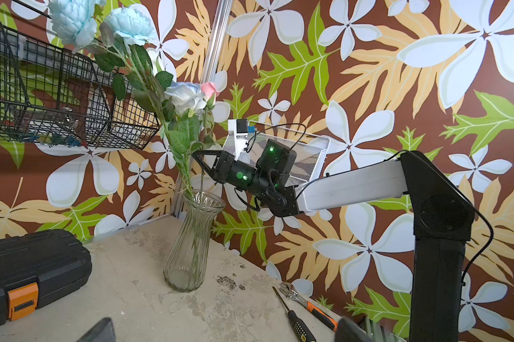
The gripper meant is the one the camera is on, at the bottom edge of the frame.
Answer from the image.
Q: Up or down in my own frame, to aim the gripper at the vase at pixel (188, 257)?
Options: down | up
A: down
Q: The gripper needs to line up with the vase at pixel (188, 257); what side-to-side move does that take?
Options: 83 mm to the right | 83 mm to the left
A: 83 mm to the left
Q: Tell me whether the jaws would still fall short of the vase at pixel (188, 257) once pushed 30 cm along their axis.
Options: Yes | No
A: Yes
